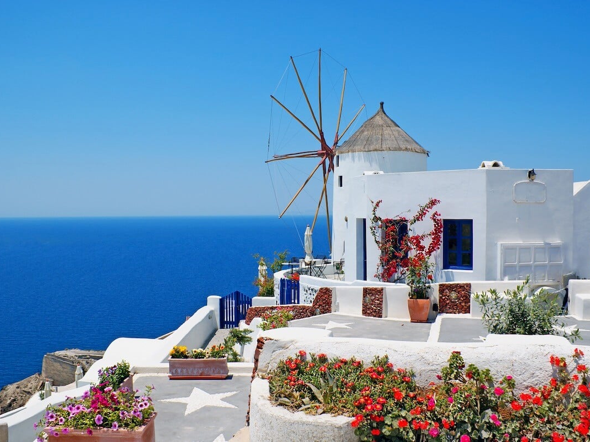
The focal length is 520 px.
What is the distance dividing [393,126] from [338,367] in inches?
803

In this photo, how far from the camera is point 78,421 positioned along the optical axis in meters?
6.18

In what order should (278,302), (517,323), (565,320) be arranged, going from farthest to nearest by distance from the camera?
(278,302)
(565,320)
(517,323)

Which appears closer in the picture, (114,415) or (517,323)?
(114,415)

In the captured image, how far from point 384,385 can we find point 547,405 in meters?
1.76

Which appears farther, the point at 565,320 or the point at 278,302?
the point at 278,302

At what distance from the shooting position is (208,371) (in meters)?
10.7

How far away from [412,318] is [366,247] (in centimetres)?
614

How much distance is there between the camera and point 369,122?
25.7m

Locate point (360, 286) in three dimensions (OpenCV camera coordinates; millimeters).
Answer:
(1861, 1875, 14856)

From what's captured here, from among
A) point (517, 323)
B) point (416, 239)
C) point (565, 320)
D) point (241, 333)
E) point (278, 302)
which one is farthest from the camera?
point (278, 302)

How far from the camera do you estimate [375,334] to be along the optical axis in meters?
12.0

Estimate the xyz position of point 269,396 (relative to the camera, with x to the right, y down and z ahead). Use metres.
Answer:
(-0.31, 2.14, 6.38)

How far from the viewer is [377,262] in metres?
18.3

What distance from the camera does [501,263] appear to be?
15.7 metres

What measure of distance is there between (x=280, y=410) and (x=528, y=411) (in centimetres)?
273

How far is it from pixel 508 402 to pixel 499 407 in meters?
0.14

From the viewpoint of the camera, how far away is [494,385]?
19.9ft

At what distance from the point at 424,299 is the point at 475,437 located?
817 centimetres

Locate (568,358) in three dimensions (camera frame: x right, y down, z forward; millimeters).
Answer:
(3147, 1581, 5978)

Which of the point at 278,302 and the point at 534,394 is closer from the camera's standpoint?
the point at 534,394

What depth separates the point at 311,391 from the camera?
632 cm

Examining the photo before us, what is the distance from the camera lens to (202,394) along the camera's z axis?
9.66m
